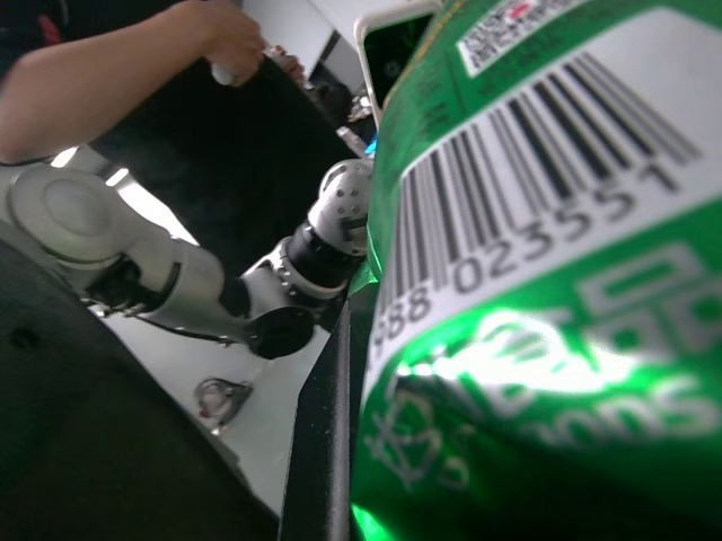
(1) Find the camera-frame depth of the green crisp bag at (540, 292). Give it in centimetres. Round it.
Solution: Around 6 cm.
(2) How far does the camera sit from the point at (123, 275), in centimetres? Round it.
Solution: Around 30 cm.
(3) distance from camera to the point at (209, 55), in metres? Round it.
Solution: Around 0.62 m.
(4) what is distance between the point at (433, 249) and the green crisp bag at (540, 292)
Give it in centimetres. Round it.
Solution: Around 2 cm.
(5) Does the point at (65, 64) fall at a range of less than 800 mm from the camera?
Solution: Yes.
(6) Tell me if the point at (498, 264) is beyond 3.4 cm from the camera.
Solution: Yes.
